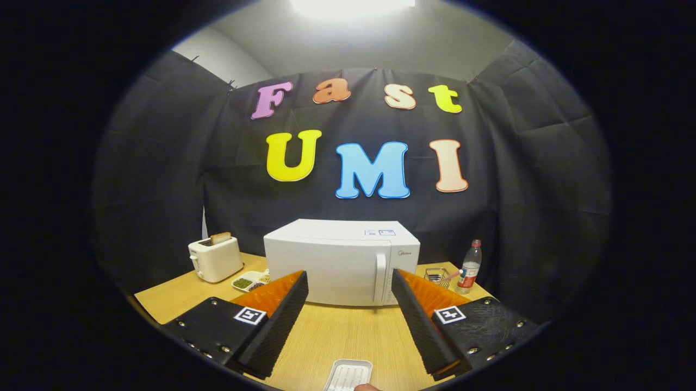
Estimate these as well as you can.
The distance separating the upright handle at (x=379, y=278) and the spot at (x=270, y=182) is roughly 73cm.
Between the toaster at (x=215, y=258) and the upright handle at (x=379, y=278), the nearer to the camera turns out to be the upright handle.
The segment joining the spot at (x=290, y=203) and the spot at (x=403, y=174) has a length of 56cm.
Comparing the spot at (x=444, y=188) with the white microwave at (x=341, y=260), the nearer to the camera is the white microwave at (x=341, y=260).
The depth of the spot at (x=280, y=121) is 84cm.
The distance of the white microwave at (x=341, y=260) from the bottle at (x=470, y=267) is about 38cm.
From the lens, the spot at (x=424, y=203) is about 74cm away.
